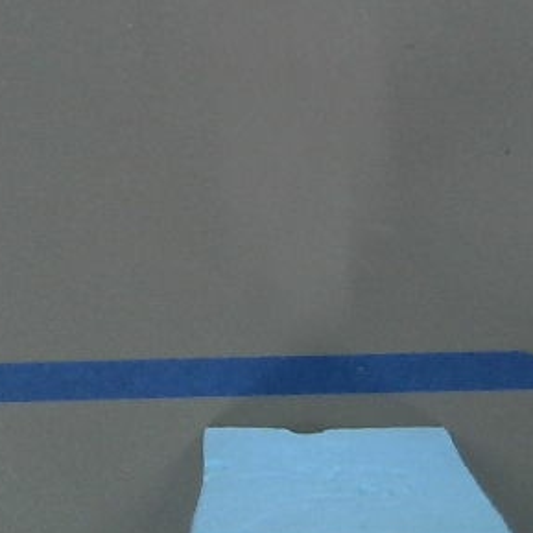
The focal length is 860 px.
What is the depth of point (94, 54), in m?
0.210
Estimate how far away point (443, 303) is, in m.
0.215
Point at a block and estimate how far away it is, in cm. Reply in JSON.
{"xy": [334, 521], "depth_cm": 16.5}
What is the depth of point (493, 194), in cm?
21.3
